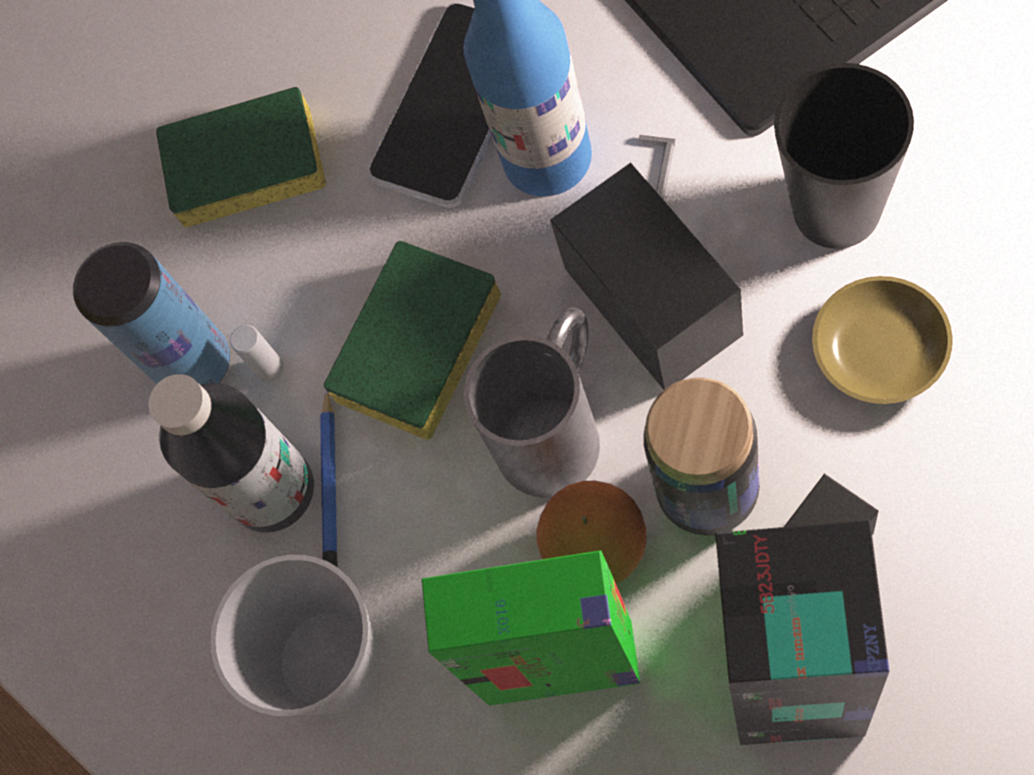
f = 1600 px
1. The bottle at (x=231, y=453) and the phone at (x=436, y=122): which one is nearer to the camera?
The bottle is in front.
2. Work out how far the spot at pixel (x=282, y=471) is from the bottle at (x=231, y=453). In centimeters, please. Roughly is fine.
Looks like 6 cm.
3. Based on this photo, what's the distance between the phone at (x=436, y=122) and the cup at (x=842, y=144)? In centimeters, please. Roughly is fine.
Somewhere around 27 cm.
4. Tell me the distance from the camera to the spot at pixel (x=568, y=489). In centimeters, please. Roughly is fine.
92 cm.
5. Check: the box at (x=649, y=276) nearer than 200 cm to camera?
yes
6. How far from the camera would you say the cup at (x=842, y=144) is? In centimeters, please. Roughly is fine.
It's about 99 cm away.
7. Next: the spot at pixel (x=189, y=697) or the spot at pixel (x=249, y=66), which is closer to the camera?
The spot at pixel (x=189, y=697), I think.
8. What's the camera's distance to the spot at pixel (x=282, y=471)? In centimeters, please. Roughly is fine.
Somewhere near 94 cm.
